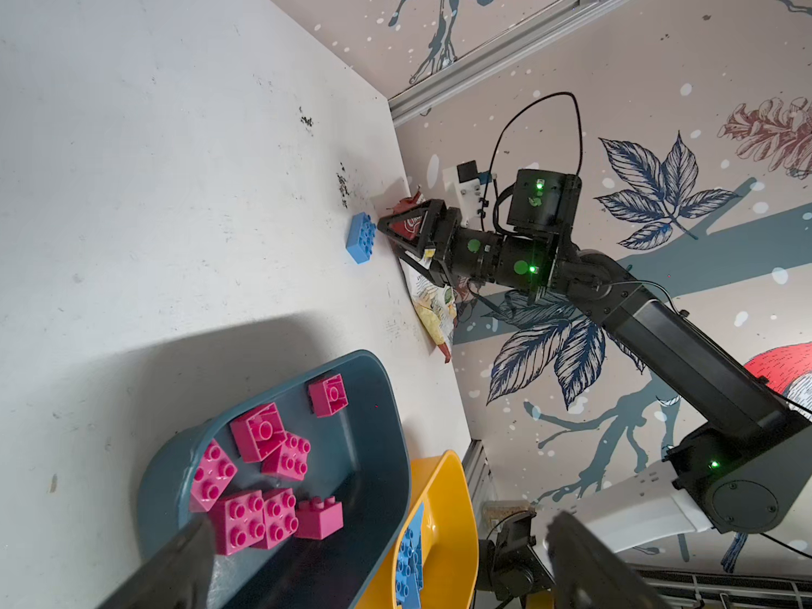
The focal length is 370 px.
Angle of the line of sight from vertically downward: 67°
